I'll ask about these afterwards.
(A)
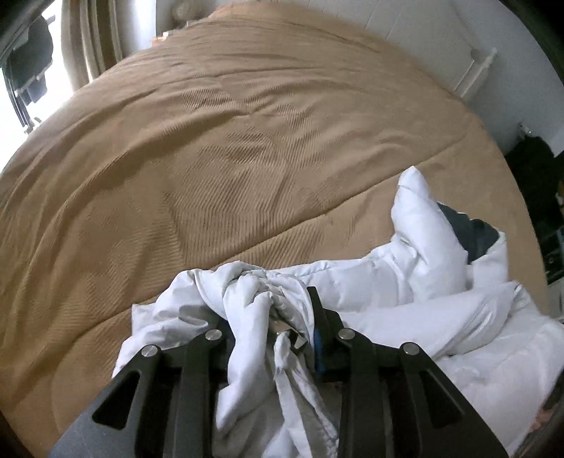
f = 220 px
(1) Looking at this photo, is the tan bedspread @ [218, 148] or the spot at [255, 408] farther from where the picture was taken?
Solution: the tan bedspread @ [218, 148]
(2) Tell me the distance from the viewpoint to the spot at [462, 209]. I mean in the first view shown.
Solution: about 9.9 in
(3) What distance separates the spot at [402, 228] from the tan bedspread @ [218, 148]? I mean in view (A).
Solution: about 7.8 in
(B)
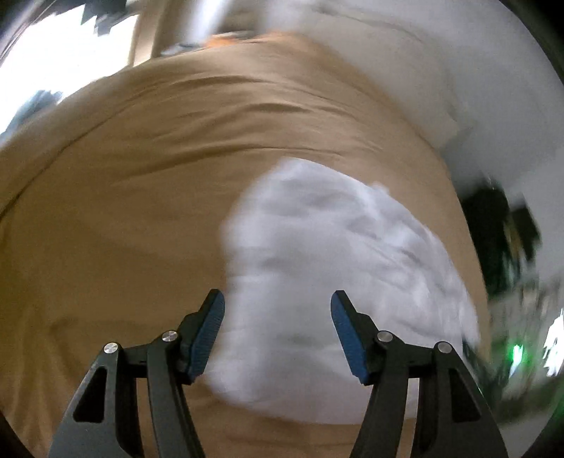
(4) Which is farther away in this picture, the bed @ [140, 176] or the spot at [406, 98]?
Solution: the spot at [406, 98]
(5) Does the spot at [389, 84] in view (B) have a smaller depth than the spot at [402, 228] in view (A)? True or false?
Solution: false
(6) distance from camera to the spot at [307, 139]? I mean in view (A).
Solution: about 9.7 in
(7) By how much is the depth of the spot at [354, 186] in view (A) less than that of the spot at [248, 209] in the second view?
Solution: 1.6 in
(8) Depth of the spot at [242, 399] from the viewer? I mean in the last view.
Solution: about 6.4 in
